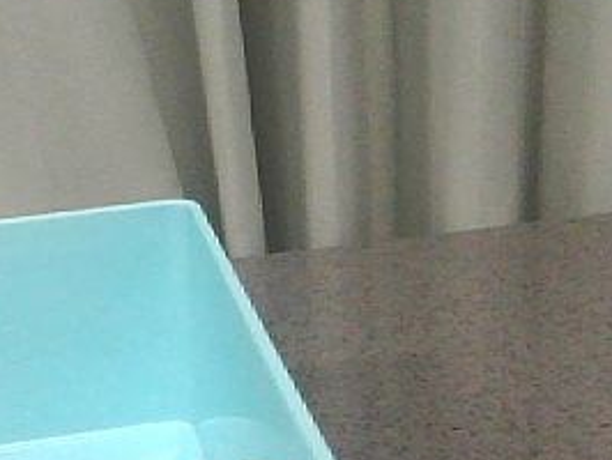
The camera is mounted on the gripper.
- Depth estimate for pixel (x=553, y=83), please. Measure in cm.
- Approximately 77.6 cm.
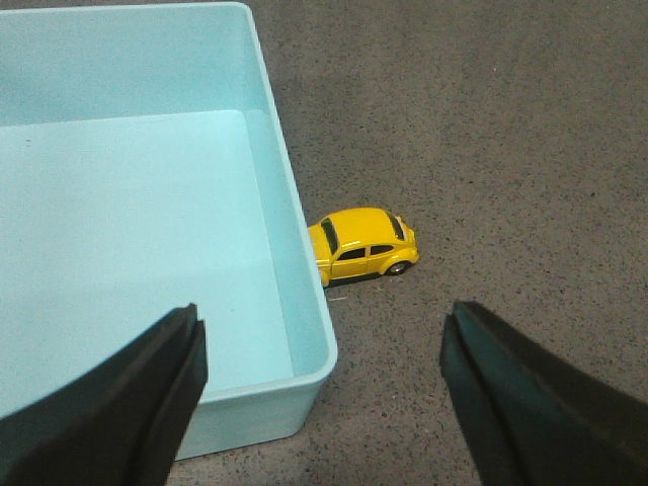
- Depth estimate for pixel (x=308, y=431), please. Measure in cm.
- Approximately 29.3 cm.
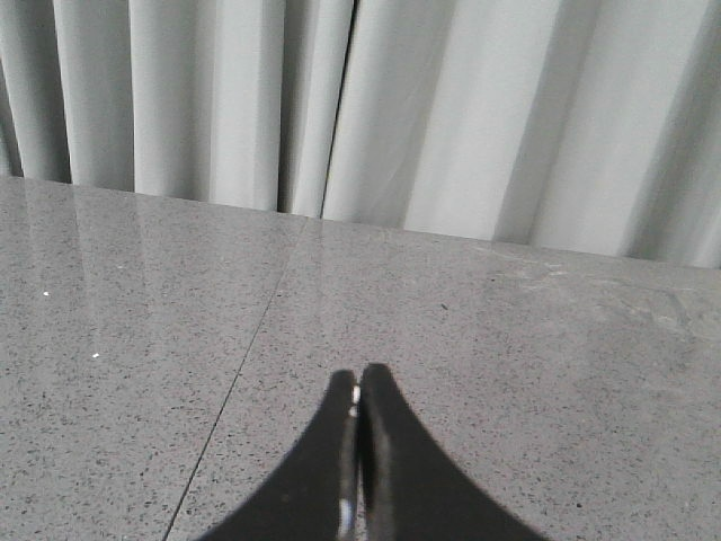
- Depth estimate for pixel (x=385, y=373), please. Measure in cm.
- Approximately 10.9 cm.
